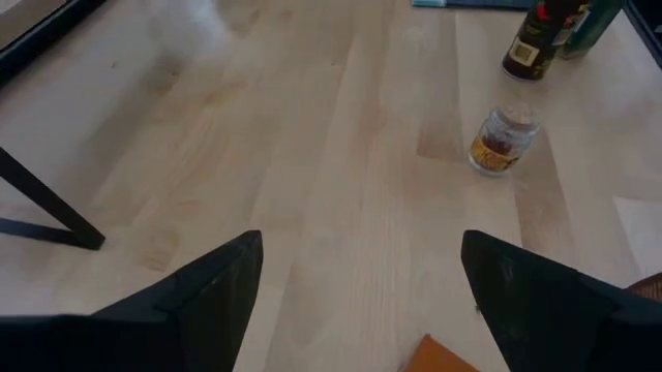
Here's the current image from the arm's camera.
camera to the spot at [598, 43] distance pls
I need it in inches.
The spot at [598, 43] sits about 17.0 inches away.

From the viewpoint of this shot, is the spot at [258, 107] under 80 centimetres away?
Yes.

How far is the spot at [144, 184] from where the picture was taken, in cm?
27.4 centimetres from the camera.

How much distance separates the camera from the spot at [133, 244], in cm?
I'd say 24.3 centimetres.

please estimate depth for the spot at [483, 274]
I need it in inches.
About 3.7 inches from the camera.

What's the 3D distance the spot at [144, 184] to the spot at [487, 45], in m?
The distance is about 0.416 metres.

